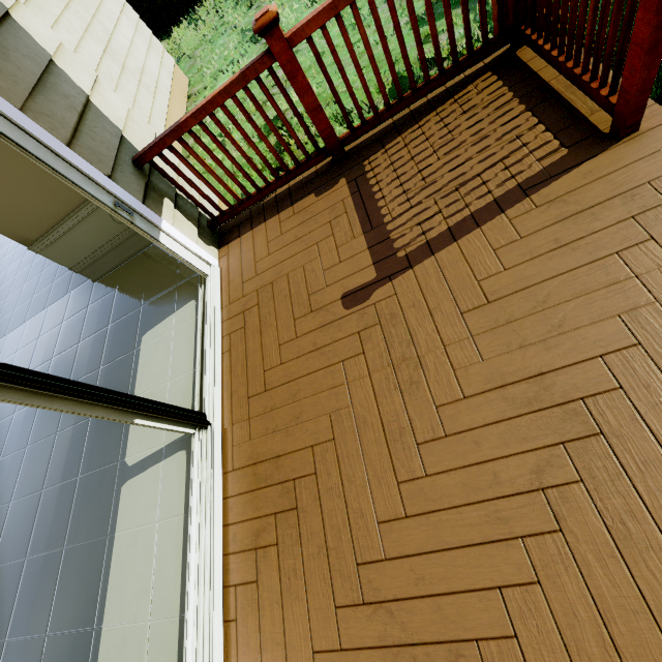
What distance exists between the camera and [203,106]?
227 centimetres

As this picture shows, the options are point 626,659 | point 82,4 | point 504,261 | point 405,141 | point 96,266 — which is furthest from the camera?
point 82,4

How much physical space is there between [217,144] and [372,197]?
1.25m

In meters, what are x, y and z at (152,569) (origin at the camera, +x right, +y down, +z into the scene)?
(-1.10, 1.47, 2.04)

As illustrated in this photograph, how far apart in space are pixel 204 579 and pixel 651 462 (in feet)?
6.99

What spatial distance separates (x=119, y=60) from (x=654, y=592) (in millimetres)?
7319

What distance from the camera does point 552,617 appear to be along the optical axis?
117 centimetres

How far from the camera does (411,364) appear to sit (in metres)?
1.77

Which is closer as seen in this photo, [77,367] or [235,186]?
[77,367]

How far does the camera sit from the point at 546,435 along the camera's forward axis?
4.51 feet

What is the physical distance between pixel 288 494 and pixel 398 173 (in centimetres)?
223

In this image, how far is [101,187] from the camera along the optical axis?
2148 mm

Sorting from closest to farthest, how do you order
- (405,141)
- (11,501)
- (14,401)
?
(14,401) < (405,141) < (11,501)

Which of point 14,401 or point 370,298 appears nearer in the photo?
point 14,401

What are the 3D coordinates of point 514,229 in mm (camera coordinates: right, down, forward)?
(998, -554, 1799)

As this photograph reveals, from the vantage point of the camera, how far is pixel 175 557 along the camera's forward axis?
6.54 feet

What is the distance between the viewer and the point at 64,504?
2.68 meters

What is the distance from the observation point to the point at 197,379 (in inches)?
96.0

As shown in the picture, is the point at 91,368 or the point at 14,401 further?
the point at 91,368

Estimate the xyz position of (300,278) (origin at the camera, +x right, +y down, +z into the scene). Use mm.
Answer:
(-224, -383, 2428)

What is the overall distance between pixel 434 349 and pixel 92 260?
4.02 meters

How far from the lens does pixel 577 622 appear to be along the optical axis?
1.13 meters

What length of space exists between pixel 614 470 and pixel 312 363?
148 centimetres
